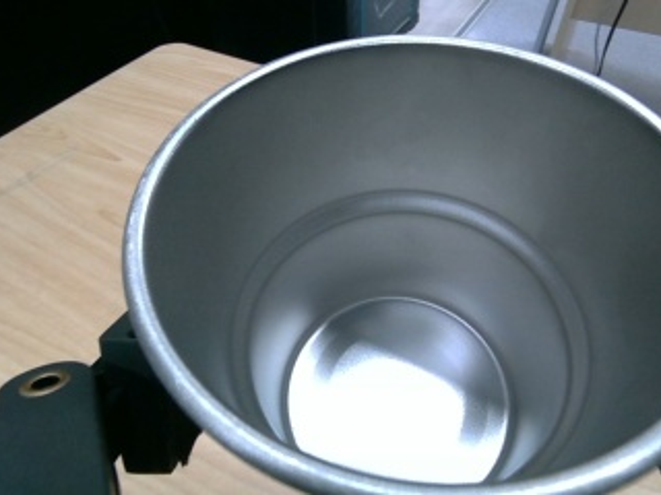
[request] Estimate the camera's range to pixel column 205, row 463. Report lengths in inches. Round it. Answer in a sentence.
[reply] Its depth is about 9 in.
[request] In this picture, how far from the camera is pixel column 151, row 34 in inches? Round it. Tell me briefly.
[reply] 51 in from the camera.
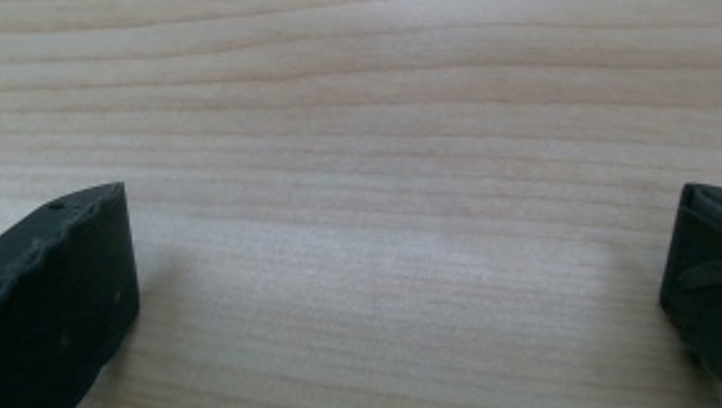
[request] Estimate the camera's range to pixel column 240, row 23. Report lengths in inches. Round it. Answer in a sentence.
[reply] Its depth is about 5 in.
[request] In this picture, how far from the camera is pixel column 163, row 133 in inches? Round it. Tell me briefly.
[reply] 4 in from the camera.
